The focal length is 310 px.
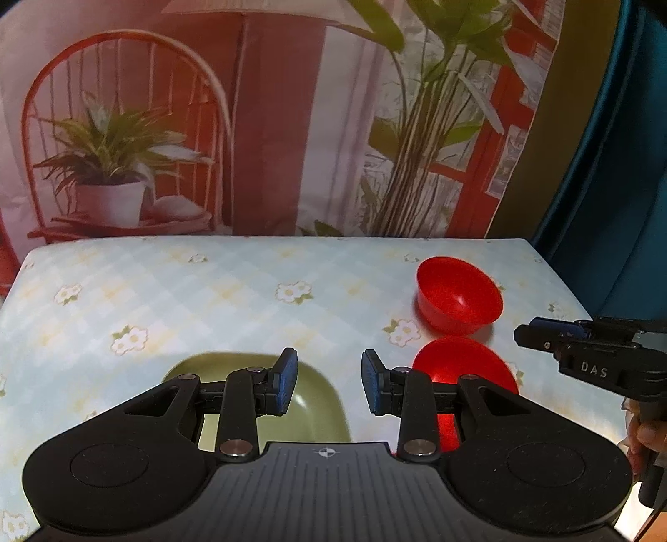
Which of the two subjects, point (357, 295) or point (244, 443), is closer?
point (244, 443)

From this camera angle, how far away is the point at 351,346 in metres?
0.331

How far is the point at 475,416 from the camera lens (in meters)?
0.068

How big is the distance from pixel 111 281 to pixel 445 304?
1.439 feet

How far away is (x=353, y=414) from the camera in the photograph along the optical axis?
0.892ft

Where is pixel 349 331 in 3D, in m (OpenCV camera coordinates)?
(0.024, 0.055, 0.346)

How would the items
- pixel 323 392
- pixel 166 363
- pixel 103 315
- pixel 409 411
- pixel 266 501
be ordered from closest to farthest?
pixel 266 501 → pixel 409 411 → pixel 323 392 → pixel 166 363 → pixel 103 315

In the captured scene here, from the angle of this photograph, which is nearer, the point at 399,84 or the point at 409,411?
the point at 409,411

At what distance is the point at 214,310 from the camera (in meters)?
0.336

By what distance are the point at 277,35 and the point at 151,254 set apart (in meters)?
0.346

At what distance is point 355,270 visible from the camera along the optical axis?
427 millimetres

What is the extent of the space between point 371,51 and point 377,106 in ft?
0.284

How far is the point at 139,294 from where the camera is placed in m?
0.333

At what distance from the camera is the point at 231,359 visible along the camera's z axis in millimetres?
252

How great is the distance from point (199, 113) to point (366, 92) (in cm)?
24.1

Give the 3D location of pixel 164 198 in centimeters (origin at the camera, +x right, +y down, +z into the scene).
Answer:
(-26.8, -13.7, 45.0)

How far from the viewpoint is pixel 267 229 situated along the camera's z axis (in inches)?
21.18
